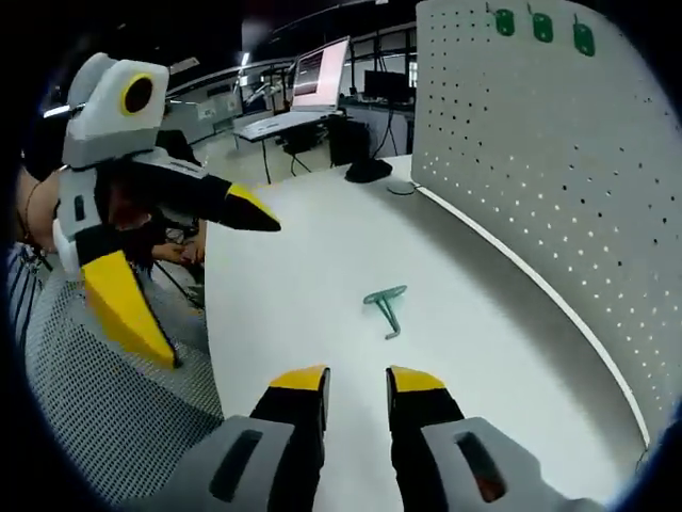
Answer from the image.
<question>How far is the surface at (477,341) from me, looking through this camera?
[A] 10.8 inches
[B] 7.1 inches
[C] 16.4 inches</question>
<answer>B</answer>
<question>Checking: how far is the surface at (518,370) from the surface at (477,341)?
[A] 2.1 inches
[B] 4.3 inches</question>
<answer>A</answer>
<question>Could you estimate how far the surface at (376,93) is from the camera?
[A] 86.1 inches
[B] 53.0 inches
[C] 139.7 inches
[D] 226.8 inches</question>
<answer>A</answer>
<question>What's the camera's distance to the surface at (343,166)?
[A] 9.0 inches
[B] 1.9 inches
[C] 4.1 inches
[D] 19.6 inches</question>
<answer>D</answer>
